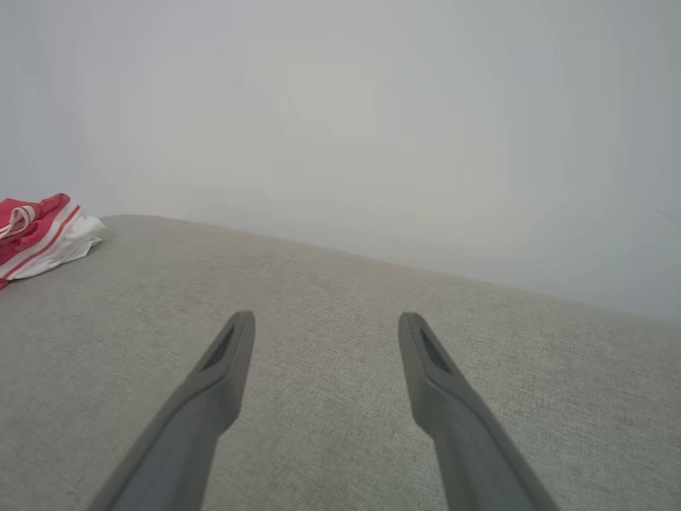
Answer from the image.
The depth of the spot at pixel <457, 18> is 35.4 centimeters.
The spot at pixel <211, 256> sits 38.2 centimeters from the camera.
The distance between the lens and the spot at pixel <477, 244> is 46.4 centimeters.
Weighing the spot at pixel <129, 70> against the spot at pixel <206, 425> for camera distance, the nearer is the spot at pixel <206, 425>.
